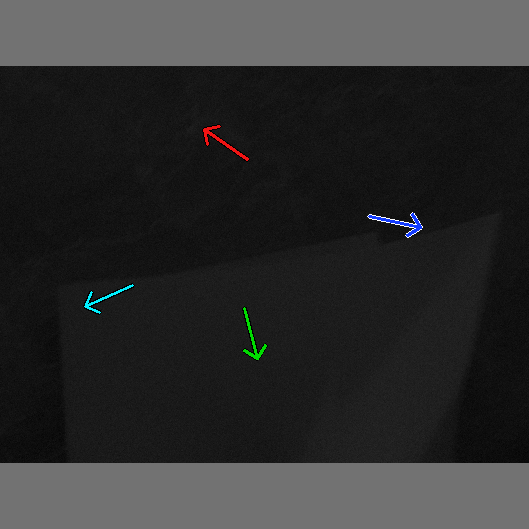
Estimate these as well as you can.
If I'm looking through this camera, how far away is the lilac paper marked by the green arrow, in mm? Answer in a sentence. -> The lilac paper marked by the green arrow has a depth from the camera of 143 mm.
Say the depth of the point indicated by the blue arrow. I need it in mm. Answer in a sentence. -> The camera is separated from the point indicated by the blue arrow by 172 mm.
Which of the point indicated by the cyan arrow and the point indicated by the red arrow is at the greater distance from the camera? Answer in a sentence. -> Of the point indicated by the cyan arrow and the point indicated by the red arrow, the one with the larger depth is the point indicated by the red arrow.
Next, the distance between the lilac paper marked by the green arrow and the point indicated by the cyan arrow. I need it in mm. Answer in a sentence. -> The lilac paper marked by the green arrow and the point indicated by the cyan arrow are 40 mm apart.
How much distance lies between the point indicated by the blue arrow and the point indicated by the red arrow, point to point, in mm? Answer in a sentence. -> The distance from the point indicated by the blue arrow to the point indicated by the red arrow is 65 mm.
